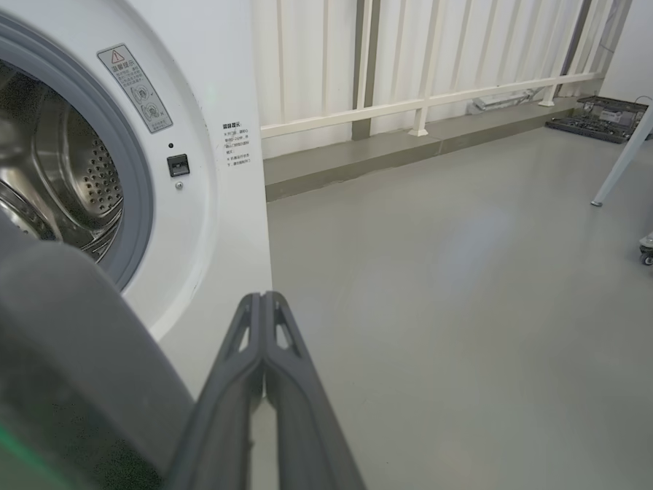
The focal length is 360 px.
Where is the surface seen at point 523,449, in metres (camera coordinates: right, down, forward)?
(0.303, 0.317, 0.591)

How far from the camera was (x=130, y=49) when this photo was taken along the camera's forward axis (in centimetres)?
27.9

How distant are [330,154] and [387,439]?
3.721ft

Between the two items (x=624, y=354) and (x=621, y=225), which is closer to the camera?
(x=624, y=354)

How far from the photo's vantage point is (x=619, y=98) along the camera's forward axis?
2036 millimetres

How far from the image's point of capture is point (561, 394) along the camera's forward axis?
2.228 feet

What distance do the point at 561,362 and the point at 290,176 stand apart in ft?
3.088

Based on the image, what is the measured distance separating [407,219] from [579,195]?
2.097 ft

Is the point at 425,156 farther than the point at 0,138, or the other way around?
the point at 425,156

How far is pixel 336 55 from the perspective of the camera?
135.8 cm

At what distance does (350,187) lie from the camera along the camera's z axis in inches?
54.79

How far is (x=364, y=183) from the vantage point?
1413 millimetres

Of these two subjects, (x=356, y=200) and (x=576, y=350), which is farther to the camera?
(x=356, y=200)

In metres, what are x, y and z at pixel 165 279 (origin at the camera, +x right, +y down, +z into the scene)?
(-0.191, 0.043, 0.405)

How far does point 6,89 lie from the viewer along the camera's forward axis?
0.438m

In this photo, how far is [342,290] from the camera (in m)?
0.889

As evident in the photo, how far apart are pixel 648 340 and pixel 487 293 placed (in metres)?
0.308

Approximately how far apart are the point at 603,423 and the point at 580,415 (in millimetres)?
34

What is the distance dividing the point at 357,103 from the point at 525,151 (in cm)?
79.8

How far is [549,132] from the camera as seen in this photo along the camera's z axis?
1949mm

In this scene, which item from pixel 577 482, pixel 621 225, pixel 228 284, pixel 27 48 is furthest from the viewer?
pixel 621 225

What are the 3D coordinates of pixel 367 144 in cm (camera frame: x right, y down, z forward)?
(17.8, -43.6, 158.9)

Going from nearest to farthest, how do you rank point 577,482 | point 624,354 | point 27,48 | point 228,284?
point 27,48
point 228,284
point 577,482
point 624,354
